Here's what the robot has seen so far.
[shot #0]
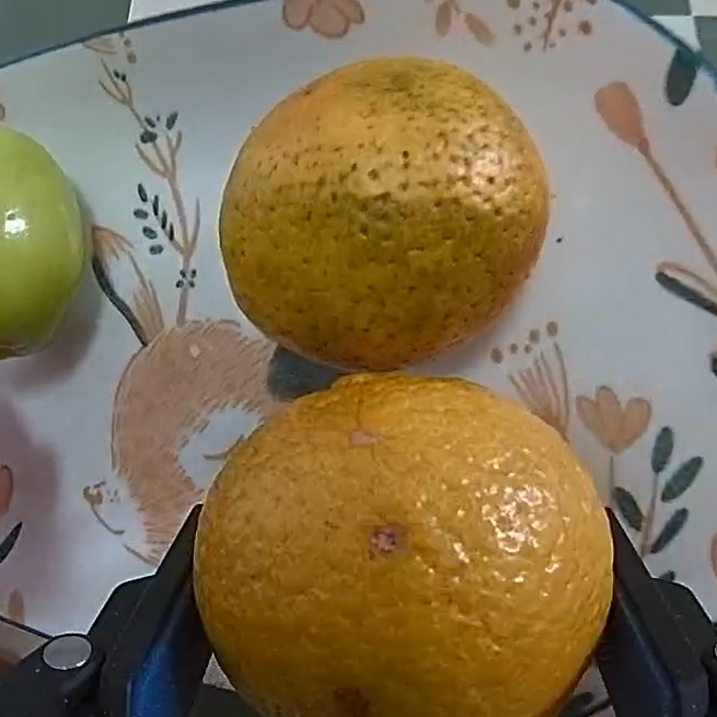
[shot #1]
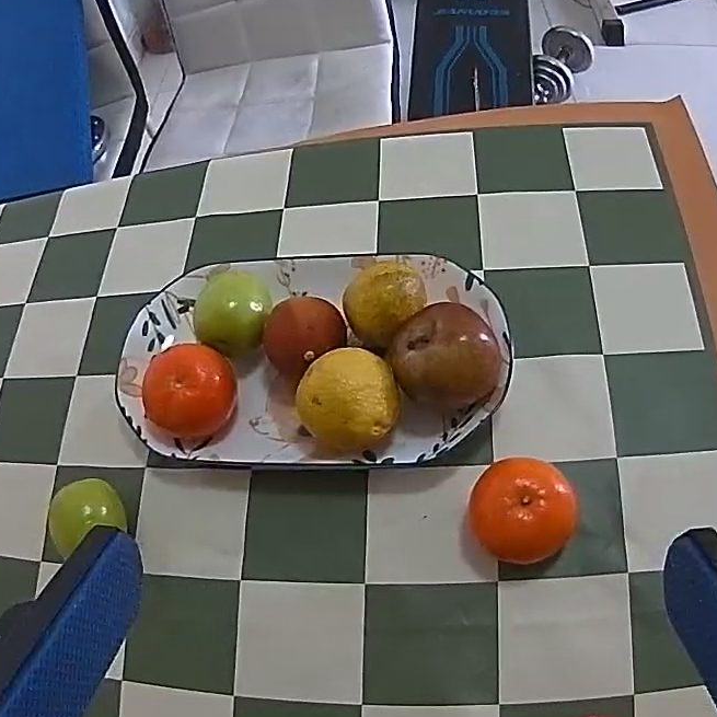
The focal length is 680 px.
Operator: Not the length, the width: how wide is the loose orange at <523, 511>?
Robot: 6.3 cm
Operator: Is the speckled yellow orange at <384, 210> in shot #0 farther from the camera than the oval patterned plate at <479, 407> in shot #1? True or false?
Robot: false
